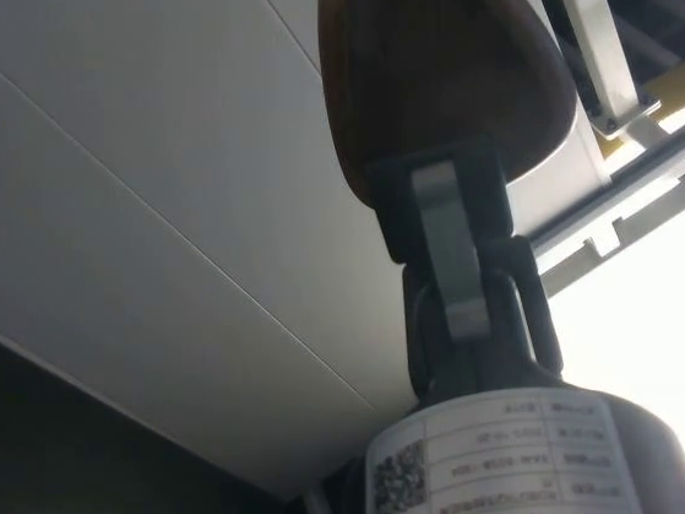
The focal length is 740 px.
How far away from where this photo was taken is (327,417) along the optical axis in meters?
2.015

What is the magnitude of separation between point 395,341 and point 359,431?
0.362 m

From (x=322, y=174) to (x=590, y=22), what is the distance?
93.9 cm

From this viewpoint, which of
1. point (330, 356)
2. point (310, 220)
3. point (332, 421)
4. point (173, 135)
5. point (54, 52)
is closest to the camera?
point (54, 52)

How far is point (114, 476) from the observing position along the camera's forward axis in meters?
1.649

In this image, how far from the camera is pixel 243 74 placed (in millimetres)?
1295

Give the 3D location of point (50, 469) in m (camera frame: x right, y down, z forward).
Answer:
(-0.579, 0.422, 1.498)

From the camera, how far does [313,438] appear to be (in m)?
2.061

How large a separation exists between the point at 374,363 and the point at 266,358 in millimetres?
299

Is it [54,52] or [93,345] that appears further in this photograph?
[93,345]

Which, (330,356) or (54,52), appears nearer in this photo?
(54,52)

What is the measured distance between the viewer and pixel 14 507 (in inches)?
54.12

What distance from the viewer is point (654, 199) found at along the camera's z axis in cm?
187.9

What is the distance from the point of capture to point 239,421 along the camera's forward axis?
1908mm

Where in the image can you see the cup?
[440, 70]

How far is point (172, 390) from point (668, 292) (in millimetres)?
1245

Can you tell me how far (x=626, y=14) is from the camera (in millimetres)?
2668

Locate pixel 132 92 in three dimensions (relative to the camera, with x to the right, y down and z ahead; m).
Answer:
(-0.346, -0.271, 1.260)
